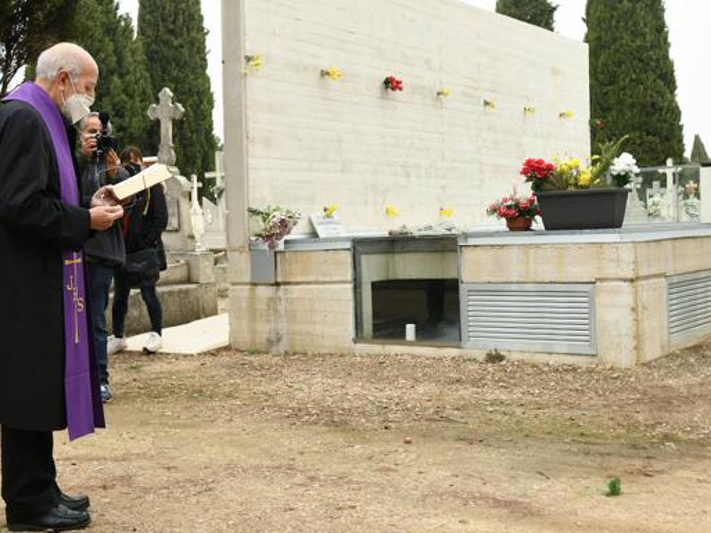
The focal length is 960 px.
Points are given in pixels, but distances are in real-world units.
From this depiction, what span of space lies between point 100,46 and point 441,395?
3003 cm

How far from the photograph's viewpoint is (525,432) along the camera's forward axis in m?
5.51

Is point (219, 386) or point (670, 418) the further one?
point (219, 386)

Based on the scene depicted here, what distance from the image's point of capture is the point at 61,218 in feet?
11.3

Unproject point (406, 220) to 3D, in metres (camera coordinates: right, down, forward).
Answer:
(0.58, -0.52, 10.95)

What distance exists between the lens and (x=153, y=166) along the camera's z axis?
371cm

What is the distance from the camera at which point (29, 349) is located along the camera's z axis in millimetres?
3454

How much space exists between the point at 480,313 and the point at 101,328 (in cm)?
320

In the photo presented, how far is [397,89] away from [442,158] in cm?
139

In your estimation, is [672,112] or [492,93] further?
[672,112]

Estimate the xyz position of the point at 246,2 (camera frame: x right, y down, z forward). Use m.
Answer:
(-1.02, -2.46, 8.88)

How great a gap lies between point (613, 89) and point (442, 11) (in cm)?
2120

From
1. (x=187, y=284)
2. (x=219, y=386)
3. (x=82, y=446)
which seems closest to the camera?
(x=82, y=446)

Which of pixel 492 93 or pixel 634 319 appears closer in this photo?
pixel 634 319

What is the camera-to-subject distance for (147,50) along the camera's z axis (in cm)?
3784

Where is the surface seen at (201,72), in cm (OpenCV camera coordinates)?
(-609, -769, 3785)

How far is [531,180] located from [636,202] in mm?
4809

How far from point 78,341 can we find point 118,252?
43.7 inches

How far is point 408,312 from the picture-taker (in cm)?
873

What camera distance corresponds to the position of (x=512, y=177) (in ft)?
43.8

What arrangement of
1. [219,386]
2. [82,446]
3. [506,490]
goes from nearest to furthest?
1. [506,490]
2. [82,446]
3. [219,386]

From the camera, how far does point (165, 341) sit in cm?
963

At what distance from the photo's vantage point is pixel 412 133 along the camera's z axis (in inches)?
433
